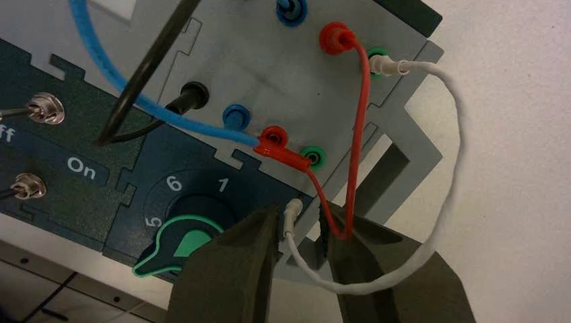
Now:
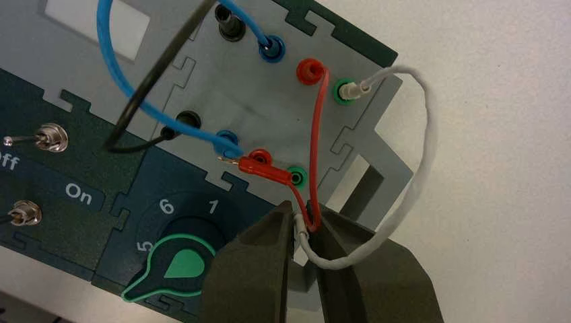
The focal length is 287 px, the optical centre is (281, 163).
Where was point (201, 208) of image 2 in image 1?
[211, 186]
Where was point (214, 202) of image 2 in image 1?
[224, 181]
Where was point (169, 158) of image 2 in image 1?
[175, 134]
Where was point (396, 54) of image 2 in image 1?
[439, 17]
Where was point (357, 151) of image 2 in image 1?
[382, 131]
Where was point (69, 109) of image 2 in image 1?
[61, 77]
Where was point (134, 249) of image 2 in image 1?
[143, 224]
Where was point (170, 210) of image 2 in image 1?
[177, 187]
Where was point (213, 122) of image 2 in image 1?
[223, 95]
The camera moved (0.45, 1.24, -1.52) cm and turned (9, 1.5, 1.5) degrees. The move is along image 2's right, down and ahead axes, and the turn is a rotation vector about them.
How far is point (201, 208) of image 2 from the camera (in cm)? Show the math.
In image 1: (211, 186)
Lens distortion: small
Corrected for the turn = (211, 186) rotated by (-9, -1.5, -1.5) degrees = (202, 235)
Disparity in y = 235 - 208 = 27 px
Pixels from centre = 235 - 163 = 72 px
Depth = (focal length · move down - pixels from centre · move ahead) / disparity = (287 · 1.24 - 72 · (-1.52)) / 27 = (355.88 - (-109.44)) / 27 = 465.32 / 27 = 17.2 cm
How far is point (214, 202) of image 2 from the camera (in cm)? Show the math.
In image 1: (224, 181)
Lens distortion: small
Corrected for the turn = (224, 181) rotated by (-9, -1.5, -1.5) degrees = (216, 229)
Disparity in y = 229 - 202 = 27 px
Pixels from centre = 229 - 163 = 66 px
Depth = (focal length · move down - pixels from centre · move ahead) / disparity = (287 · 1.24 - 66 · (-1.52)) / 27 = (355.88 - (-100.32)) / 27 = 456.2 / 27 = 16.9 cm
